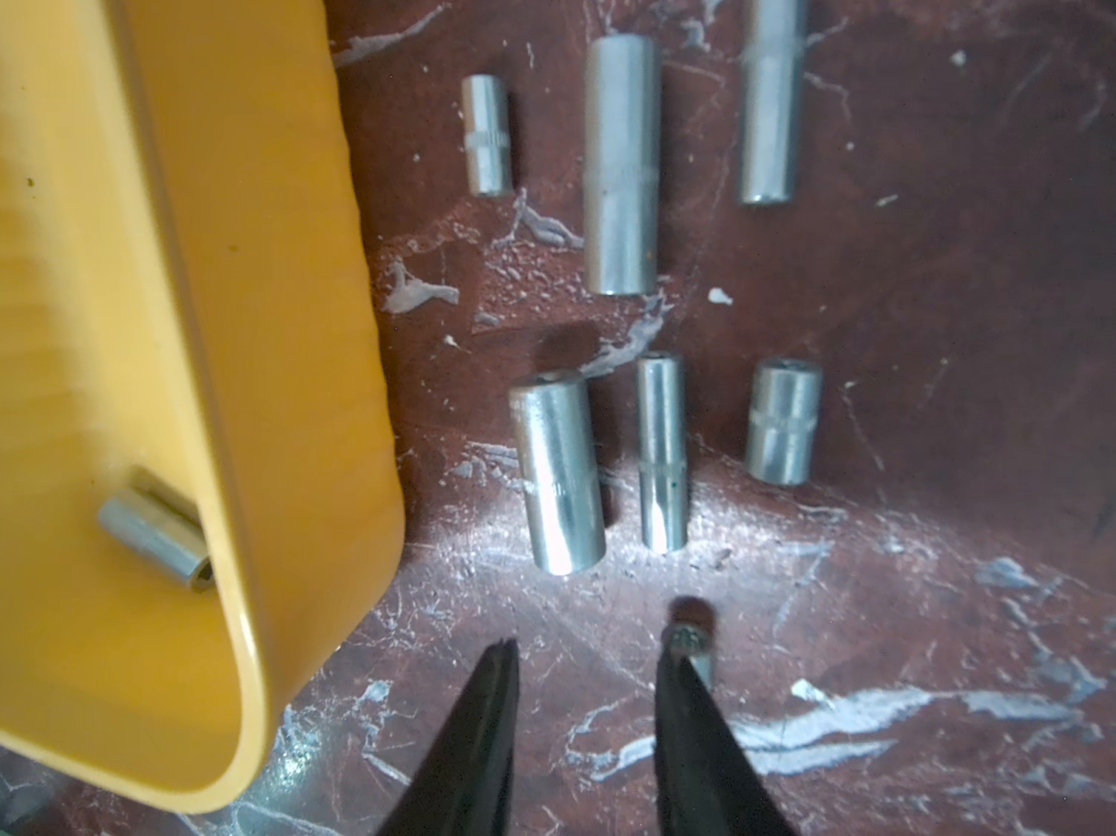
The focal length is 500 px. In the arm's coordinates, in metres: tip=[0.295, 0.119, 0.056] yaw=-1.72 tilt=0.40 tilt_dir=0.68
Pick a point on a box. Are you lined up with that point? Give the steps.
Box: pixel (251, 256)
Going straight down, the gripper lands at: (636, 544)
Offset right in the picture ≈ -0.069 m
Offset up in the picture ≈ 0.071 m
Picture right, in the arm's axes = (cos(yaw), sin(yaw)) = (cos(-1.72), sin(-1.72)) = (-0.149, -0.989)
Picture up, in the arm's axes = (-sin(yaw), cos(yaw)) = (0.989, -0.149)
Move = offset right · picture right + offset up · picture up = -0.069 · (-0.149, -0.989) + 0.071 · (0.989, -0.149) = (0.080, 0.058) m
Goal = tip + move = (0.295, 0.119) + (0.080, 0.058) = (0.375, 0.177) m
Distance to move = √(0.080² + 0.058²) = 0.099 m
Lined up (within 0.02 m)? 0.099 ≥ 0.02, so no
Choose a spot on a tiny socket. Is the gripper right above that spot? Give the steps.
Tiny socket: pixel (685, 637)
Going straight down, the gripper lands at: (636, 544)
Offset right in the picture ≈ 0.015 m
Offset up in the picture ≈ -0.022 m
Picture right, in the arm's axes = (cos(yaw), sin(yaw)) = (cos(-1.72), sin(-1.72)) = (-0.149, -0.989)
Picture up, in the arm's axes = (-sin(yaw), cos(yaw)) = (0.989, -0.149)
Move = offset right · picture right + offset up · picture up = 0.015 · (-0.149, -0.989) + (-0.022) · (0.989, -0.149) = (-0.024, -0.012) m
Goal = tip + move = (0.295, 0.119) + (-0.024, -0.012) = (0.271, 0.107) m
Distance to move = √((-0.024)² + (-0.012)²) = 0.027 m
Lined up (within 0.02 m)? 0.027 ≥ 0.02, so no
